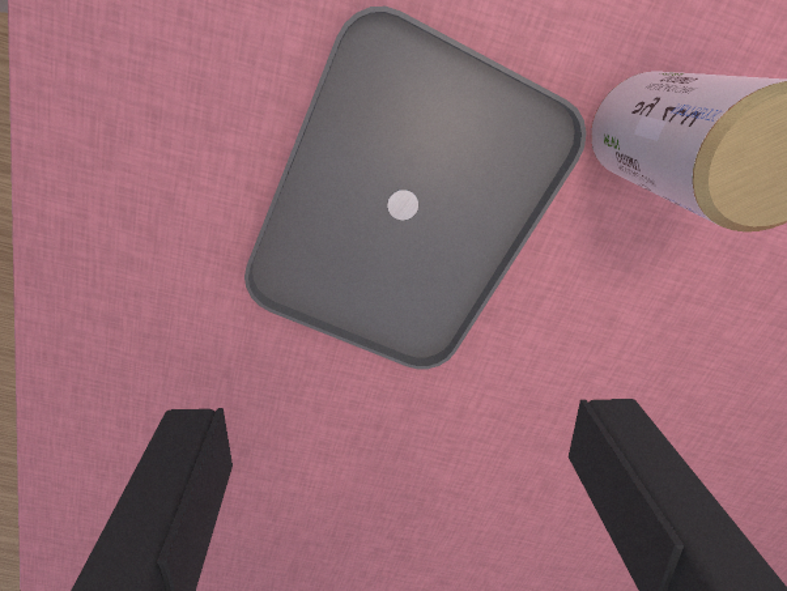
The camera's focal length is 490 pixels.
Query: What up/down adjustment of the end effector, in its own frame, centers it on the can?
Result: up: 5.0 centimetres
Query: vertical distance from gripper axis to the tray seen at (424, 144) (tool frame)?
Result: up: 3.1 centimetres
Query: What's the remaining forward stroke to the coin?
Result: 23.6 centimetres
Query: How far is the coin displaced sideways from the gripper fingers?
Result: right: 2.2 centimetres
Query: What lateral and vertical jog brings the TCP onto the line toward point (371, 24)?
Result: left: 0.0 centimetres / up: 10.2 centimetres
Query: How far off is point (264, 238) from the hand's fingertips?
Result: 25.7 centimetres
